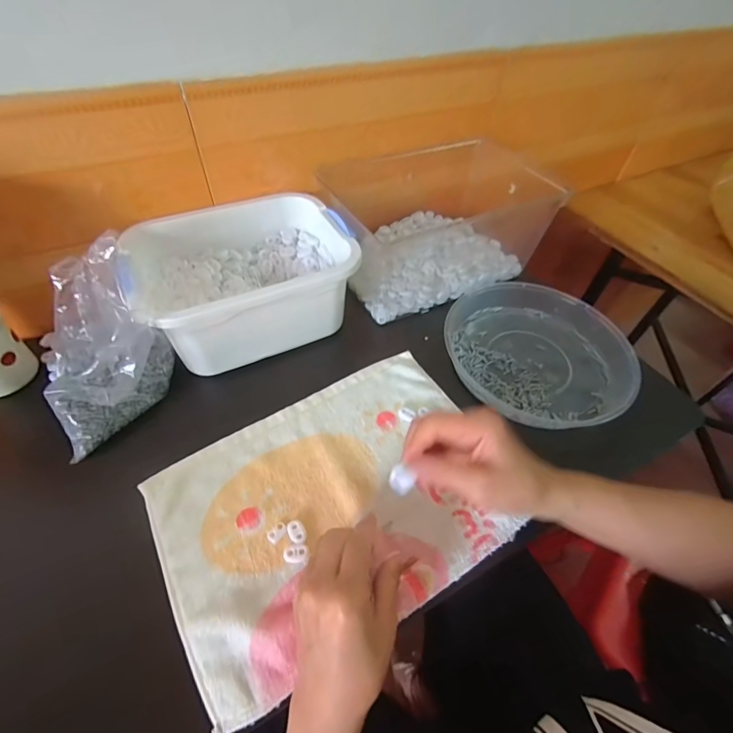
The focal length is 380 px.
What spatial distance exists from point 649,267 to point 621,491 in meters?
0.615

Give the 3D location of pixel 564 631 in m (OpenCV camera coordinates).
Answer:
(0.274, 0.365, 0.529)

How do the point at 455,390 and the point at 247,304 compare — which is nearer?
the point at 247,304

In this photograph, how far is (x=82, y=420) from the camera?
399 millimetres

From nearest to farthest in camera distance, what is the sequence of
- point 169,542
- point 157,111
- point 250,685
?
point 250,685 → point 169,542 → point 157,111

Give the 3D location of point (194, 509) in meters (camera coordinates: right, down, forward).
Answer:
(-0.165, 0.137, 0.367)

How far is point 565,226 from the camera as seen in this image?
109.9cm

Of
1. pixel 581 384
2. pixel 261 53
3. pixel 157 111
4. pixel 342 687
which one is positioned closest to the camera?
pixel 342 687

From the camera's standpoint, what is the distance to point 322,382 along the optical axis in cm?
53.5

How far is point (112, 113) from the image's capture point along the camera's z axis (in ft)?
1.301

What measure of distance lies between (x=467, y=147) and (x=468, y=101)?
7.0cm

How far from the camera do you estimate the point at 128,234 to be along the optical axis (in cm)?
44.1

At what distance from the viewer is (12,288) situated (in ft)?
1.545

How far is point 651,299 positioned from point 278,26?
140.2 centimetres

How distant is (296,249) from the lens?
533 mm

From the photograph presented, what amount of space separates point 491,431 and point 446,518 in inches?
5.15

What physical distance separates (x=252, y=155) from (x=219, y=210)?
81 mm

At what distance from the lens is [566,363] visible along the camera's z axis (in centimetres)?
51.5

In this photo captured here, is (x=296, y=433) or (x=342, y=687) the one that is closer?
(x=342, y=687)

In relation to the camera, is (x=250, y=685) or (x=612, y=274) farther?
(x=612, y=274)

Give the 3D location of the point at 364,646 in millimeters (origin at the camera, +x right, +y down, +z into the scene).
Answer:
(-1, 187, 256)

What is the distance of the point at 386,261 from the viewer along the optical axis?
0.599 meters

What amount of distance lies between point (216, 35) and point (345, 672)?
1242 mm
